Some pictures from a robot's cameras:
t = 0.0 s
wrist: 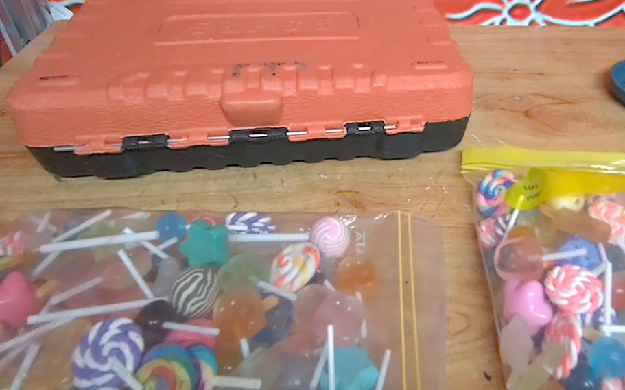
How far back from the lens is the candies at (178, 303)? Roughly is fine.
approx. 211 mm

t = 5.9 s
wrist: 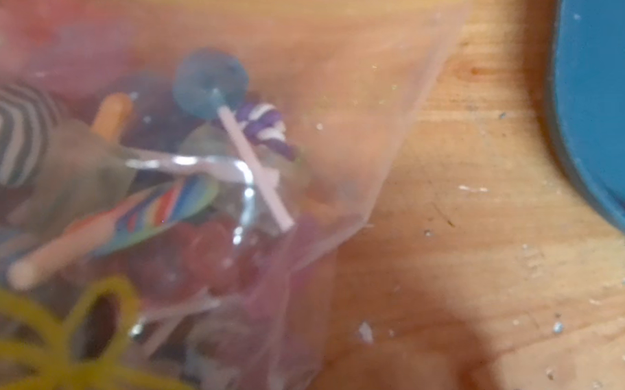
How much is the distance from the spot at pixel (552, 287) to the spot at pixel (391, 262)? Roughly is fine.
approx. 38 mm

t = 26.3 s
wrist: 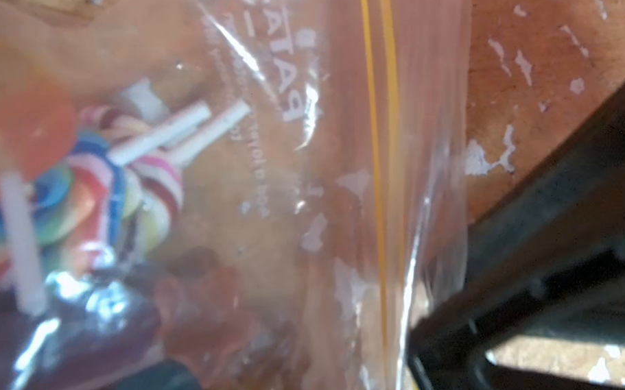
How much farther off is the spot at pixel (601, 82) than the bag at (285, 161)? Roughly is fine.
approx. 29 mm

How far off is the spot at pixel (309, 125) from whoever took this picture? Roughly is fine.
approx. 110 mm

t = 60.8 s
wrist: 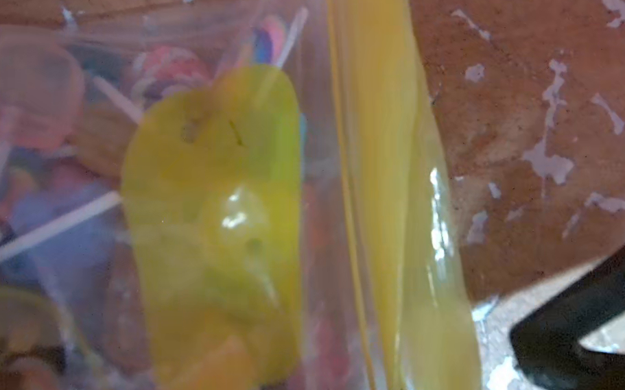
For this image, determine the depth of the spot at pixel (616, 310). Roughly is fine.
approx. 99 mm

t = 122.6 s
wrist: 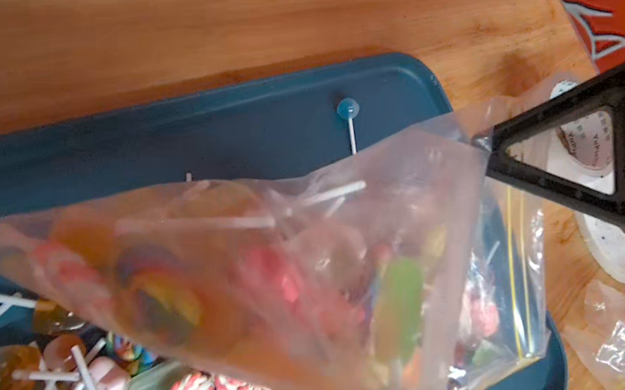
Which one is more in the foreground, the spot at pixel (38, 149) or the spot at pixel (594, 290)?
the spot at pixel (38, 149)

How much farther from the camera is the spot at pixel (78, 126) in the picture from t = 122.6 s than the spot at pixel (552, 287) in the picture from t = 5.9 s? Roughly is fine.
154 mm

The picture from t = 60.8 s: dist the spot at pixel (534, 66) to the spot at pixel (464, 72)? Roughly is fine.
approx. 23 mm

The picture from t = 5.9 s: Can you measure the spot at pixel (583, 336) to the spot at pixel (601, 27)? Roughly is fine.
approx. 70 mm

